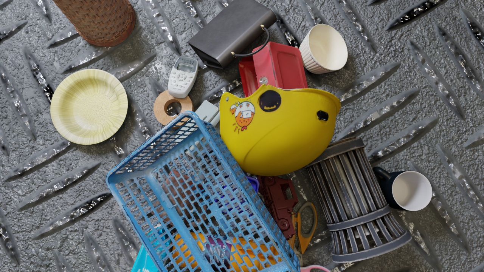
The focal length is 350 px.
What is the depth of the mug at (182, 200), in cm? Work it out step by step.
Edges: (171, 169), (206, 221)
True size parallel to the image plane ~ 13.9 cm
Size in the image = sqrt((206 - 171)**2 + (221 - 169)**2) = 63 px
Distance from the camera = focal length * true size / size in the image = 350 * 13.9 / 63 = 77.2 cm
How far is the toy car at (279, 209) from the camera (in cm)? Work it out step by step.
Edges: (259, 176), (288, 239)
True size parallel to the image plane ~ 15.5 cm
Size in the image = sqrt((288 - 259)**2 + (239 - 176)**2) = 69 px
Distance from the camera = focal length * true size / size in the image = 350 * 15.5 / 69 = 78.6 cm
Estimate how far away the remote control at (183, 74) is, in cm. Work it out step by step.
Edges: (190, 57), (175, 97)
True size parallel to the image plane ~ 10.3 cm
Size in the image = sqrt((190 - 175)**2 + (97 - 57)**2) = 43 px
Distance from the camera = focal length * true size / size in the image = 350 * 10.3 / 43 = 83.8 cm
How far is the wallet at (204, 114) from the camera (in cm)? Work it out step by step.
Edges: (210, 102), (178, 138)
True size parallel to the image plane ~ 11.0 cm
Size in the image = sqrt((210 - 178)**2 + (138 - 102)**2) = 48 px
Distance from the camera = focal length * true size / size in the image = 350 * 11.0 / 48 = 80.2 cm
